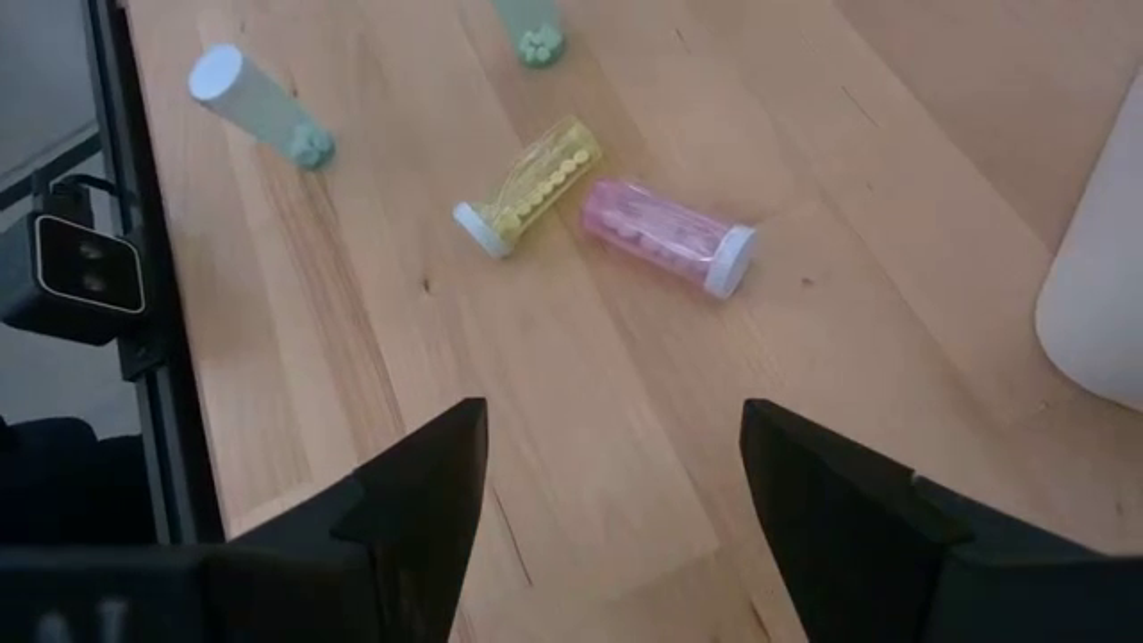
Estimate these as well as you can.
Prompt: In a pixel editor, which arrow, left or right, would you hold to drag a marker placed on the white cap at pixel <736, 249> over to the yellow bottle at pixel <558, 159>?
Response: left

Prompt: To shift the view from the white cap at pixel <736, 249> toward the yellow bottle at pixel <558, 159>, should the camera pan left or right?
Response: left

